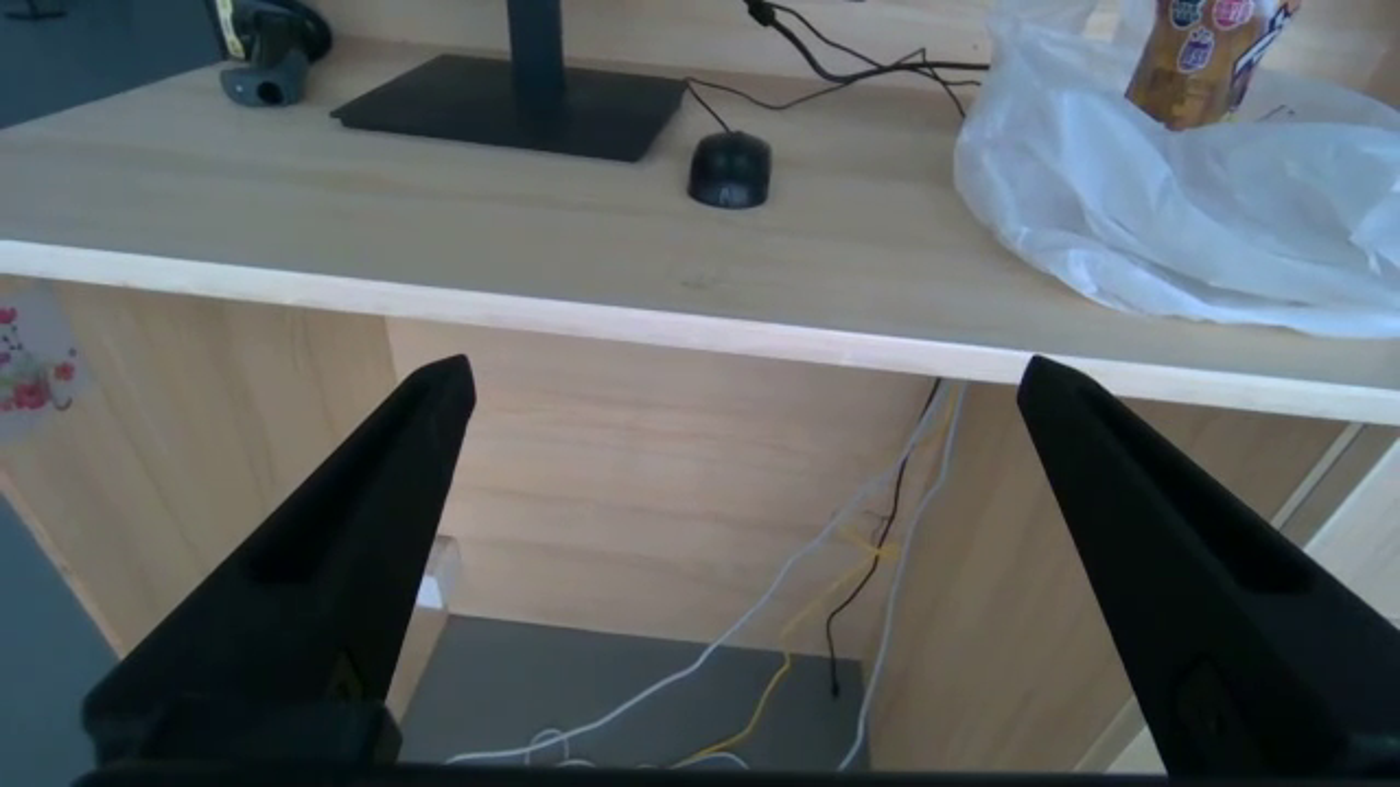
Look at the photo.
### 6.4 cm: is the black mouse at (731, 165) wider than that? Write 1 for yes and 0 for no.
0

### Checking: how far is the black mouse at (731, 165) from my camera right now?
42.8 cm

